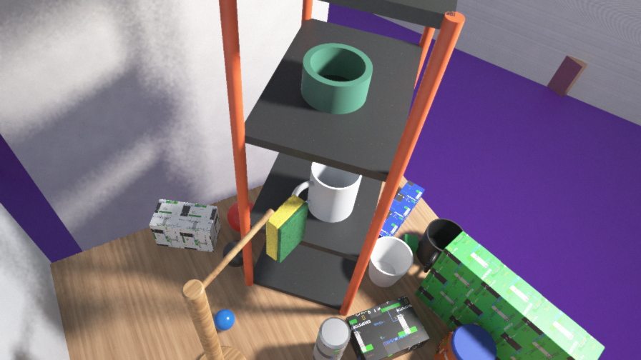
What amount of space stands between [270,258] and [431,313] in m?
0.36

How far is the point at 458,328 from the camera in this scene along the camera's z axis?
2.483ft

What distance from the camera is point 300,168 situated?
0.79 metres

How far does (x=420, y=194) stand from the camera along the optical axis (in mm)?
1024

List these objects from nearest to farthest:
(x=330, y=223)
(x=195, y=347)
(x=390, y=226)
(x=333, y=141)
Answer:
(x=333, y=141), (x=330, y=223), (x=195, y=347), (x=390, y=226)

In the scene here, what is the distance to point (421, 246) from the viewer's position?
3.058 ft

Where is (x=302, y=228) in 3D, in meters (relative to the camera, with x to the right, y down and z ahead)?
(-0.026, 0.069, 0.598)

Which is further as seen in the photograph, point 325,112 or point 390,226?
point 390,226

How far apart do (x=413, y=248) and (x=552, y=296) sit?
4.606ft

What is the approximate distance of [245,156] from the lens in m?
0.57

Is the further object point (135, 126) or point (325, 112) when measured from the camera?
point (135, 126)

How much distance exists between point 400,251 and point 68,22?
2.739 ft

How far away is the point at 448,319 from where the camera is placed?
0.85 meters

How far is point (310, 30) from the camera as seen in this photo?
0.70 metres

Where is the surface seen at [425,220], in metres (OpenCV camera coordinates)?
(0.255, 0.098, 1.028)

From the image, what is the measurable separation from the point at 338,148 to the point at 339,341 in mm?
343

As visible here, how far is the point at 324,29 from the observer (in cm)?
70.6
